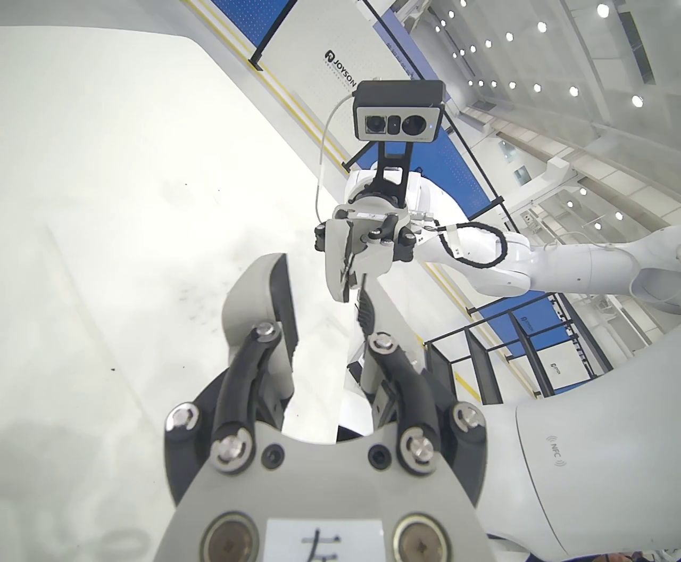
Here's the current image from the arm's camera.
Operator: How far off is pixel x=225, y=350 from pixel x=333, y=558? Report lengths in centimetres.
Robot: roughly 24.0 centimetres
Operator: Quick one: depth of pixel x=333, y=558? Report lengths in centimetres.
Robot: roughly 4.5 centimetres
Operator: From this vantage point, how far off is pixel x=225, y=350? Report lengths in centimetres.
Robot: roughly 25.8 centimetres
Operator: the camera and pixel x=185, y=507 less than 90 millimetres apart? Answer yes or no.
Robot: yes
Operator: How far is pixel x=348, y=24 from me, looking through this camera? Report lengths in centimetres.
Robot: roughly 209.6 centimetres
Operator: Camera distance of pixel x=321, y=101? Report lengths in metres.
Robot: roughly 2.572 metres
